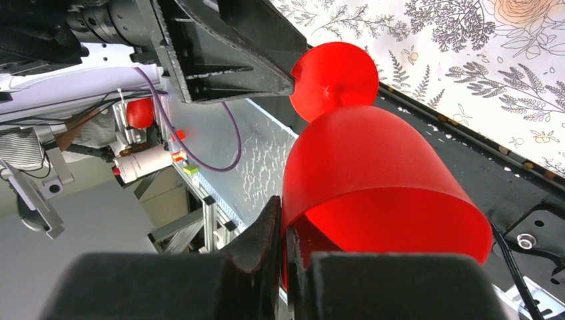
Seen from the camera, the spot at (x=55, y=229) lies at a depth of 0.625 m.
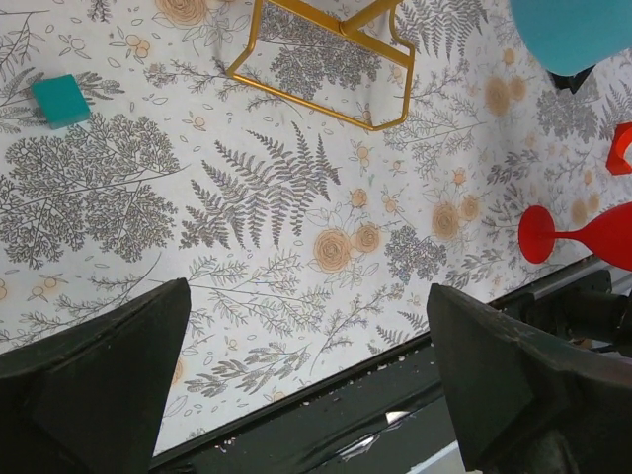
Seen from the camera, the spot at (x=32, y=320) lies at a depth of 0.278 m.
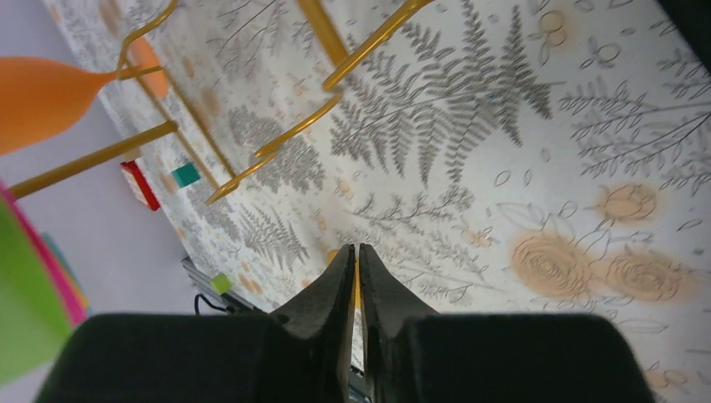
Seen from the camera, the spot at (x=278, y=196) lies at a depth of 0.367 m.
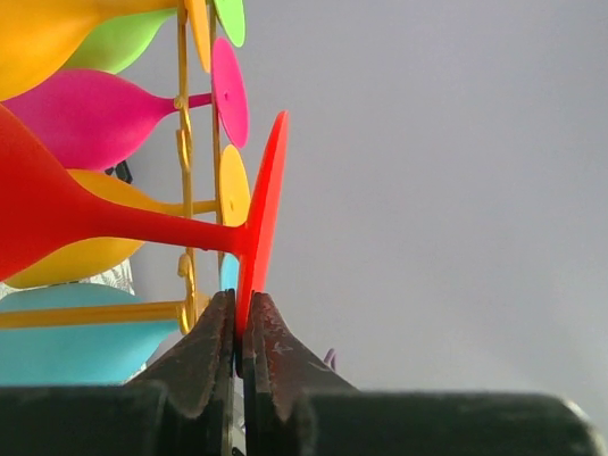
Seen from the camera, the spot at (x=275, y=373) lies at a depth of 0.082 m.
